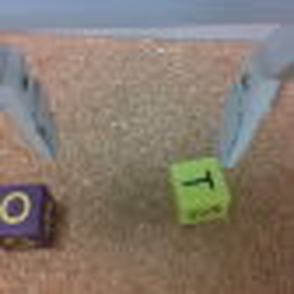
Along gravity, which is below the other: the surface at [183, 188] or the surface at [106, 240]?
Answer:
The surface at [106, 240] is lower.
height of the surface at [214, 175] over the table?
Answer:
It's 34mm up.
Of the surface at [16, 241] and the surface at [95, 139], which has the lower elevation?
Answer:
It's the surface at [95, 139].
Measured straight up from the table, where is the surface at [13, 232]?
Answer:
Its height is 35mm.
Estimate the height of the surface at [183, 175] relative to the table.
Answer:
It's 33mm up.
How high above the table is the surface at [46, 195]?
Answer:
Its height is 28mm.
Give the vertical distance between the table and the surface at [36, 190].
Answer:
Its height is 36mm.
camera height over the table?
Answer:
It's 266mm up.
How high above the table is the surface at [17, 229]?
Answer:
It's 35mm up.
